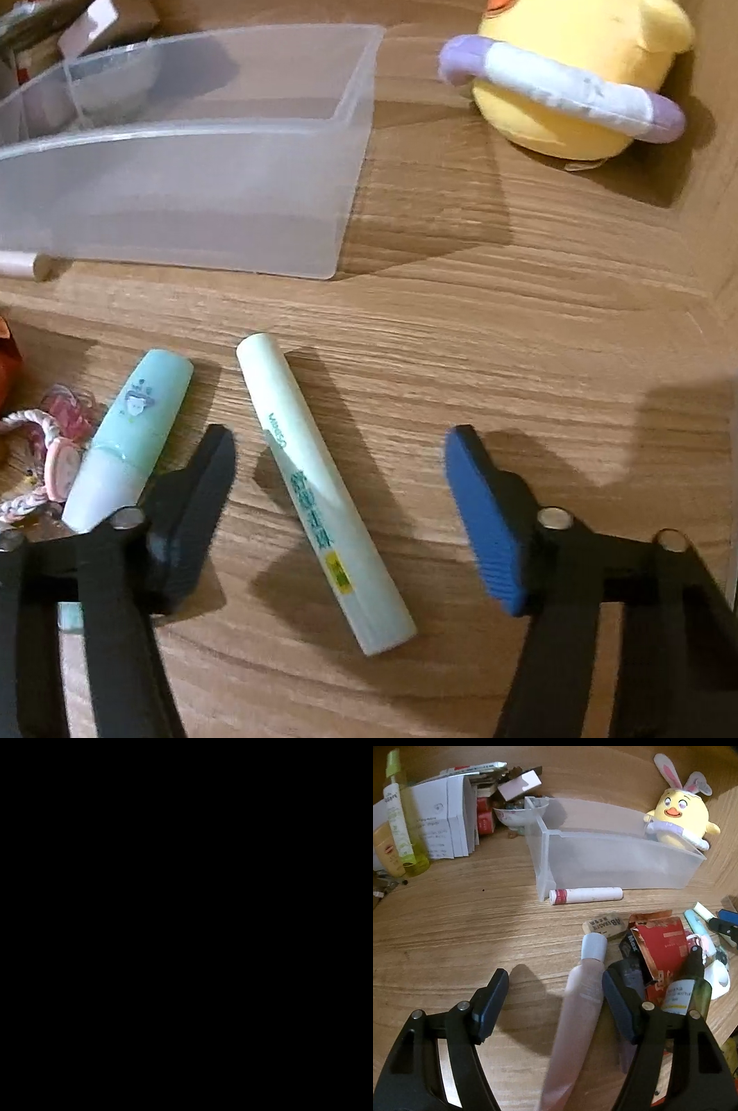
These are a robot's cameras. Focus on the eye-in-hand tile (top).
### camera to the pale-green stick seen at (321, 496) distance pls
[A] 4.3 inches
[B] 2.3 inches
[A]

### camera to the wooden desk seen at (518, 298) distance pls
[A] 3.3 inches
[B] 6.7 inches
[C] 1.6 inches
[B]

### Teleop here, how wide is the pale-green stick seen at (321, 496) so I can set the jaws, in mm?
15 millimetres.

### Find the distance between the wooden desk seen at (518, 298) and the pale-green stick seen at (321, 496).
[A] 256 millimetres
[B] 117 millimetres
[B]

